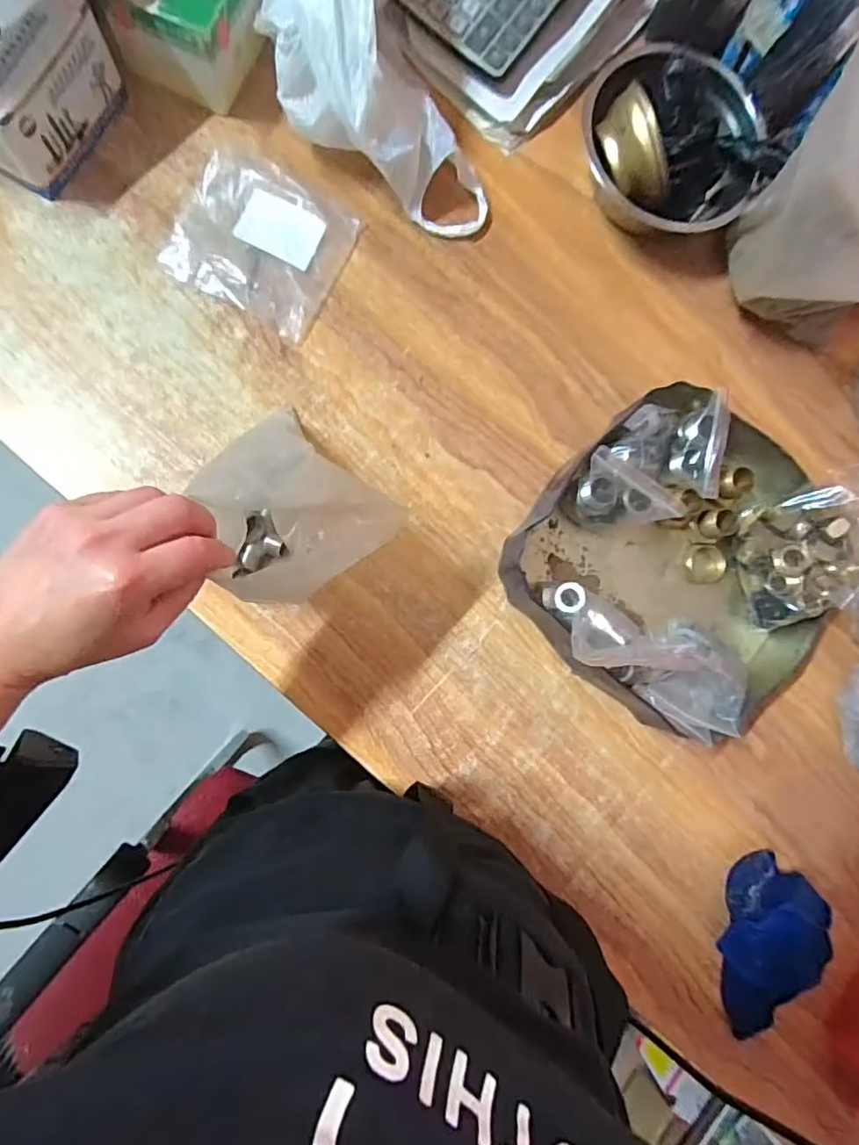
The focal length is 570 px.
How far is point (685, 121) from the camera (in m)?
0.48
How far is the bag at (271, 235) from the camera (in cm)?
50.3
